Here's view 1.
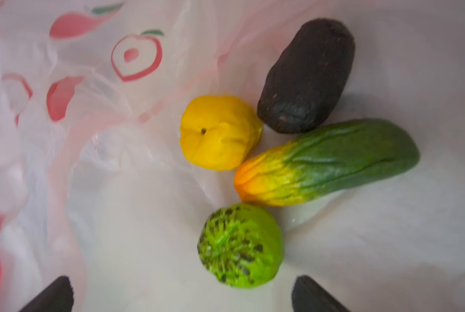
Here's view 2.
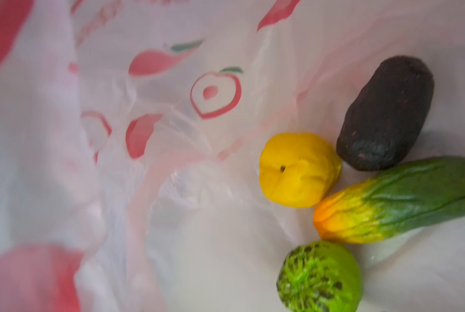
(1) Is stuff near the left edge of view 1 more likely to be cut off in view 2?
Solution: No.
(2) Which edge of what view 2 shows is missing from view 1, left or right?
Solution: Left.
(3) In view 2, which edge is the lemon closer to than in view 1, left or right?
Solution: Right.
